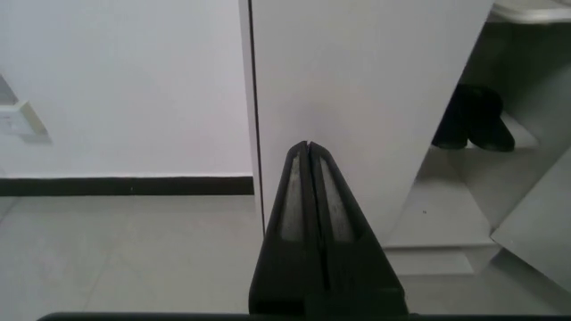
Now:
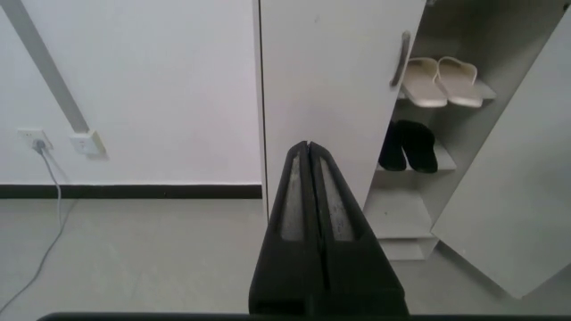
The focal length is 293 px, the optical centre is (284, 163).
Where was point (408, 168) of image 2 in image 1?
[468, 145]
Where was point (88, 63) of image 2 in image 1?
out of view
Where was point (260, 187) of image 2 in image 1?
[251, 180]
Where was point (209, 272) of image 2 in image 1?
[183, 294]
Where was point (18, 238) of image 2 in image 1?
out of view
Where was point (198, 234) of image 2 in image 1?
[171, 242]
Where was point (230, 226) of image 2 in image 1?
[214, 231]
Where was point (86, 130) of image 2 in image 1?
[14, 101]
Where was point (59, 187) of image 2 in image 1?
out of view
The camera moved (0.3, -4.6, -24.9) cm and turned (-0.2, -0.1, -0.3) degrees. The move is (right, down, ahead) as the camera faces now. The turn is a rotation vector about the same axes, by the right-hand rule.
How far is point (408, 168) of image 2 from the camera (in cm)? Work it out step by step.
Same point in image 1: (468, 145)
Lens distortion: small
Corrected for the turn = (468, 145) rotated by (0.2, 0.1, 0.3) degrees = (469, 145)
Disparity in x = 469 - 408 = 61 px
Pixels from centre = 469 - 284 = 185 px
Depth = (focal length * move right - pixels from centre * move ahead) / disparity = (293 * 0.3 - 185 * (-24.9)) / 61 = (87.9 - (-4606.5)) / 61 = 4694.4 / 61 = 77.0 cm
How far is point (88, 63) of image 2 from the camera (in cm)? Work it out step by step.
Same point in image 1: out of view, so can't triangulate
Depth ~ 77.2 cm
